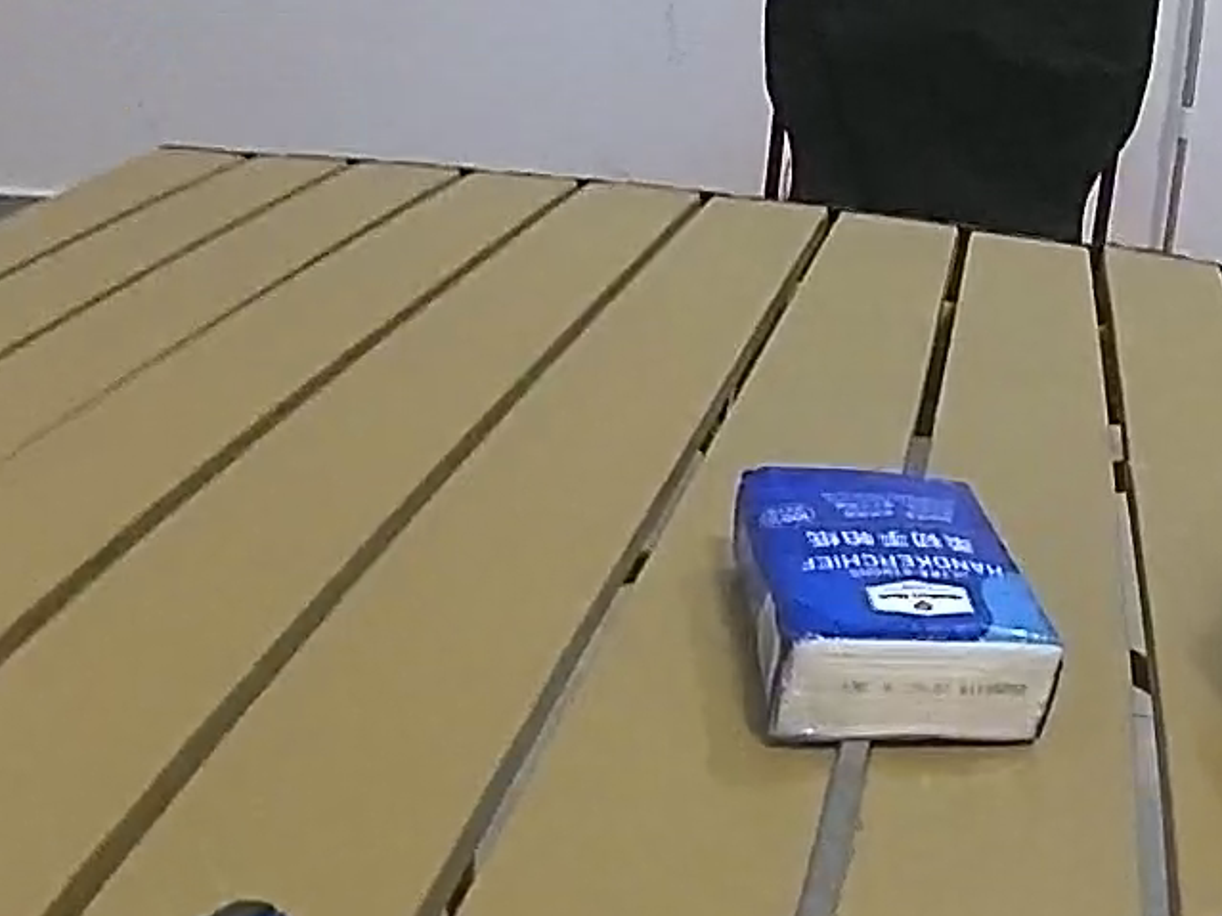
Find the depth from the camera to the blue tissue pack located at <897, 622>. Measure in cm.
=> Approximately 26.6 centimetres
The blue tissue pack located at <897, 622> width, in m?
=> Approximately 0.058 metres
